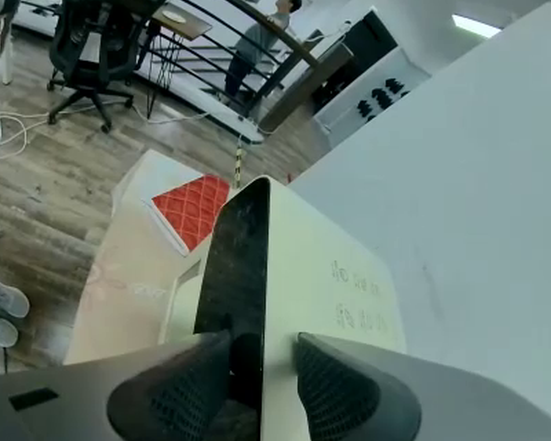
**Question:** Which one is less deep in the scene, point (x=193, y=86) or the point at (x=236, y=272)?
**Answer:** The point at (x=236, y=272).

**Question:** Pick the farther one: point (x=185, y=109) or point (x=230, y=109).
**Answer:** Point (x=230, y=109).

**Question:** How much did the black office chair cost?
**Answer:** Can't tell from the photo.

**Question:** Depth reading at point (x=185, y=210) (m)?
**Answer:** 0.39 m.

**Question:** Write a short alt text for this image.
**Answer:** A tilted wrist-camera view of two dark gripper fingers at a cream-coloured object, with a red quilted item and an office chair beyond.

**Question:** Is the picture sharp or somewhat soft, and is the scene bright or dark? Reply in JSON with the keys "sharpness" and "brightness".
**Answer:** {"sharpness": "somewhat soft", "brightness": "bright"}

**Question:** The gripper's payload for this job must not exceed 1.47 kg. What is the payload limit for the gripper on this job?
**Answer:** The payload limit is 1.47 kg.

